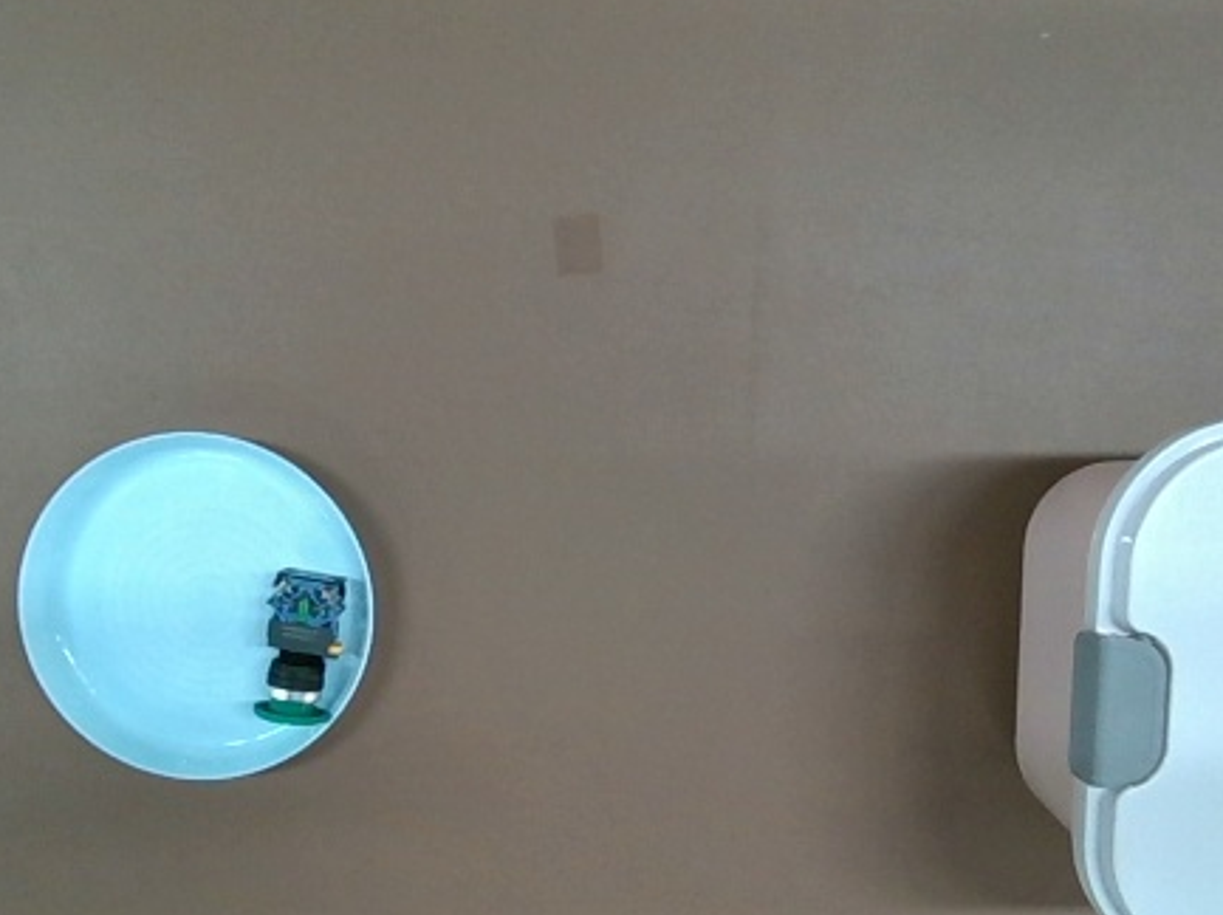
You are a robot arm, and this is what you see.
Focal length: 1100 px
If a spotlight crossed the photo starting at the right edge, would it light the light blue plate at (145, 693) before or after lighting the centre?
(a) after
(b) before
a
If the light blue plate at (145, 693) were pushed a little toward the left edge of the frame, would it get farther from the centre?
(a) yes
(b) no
a
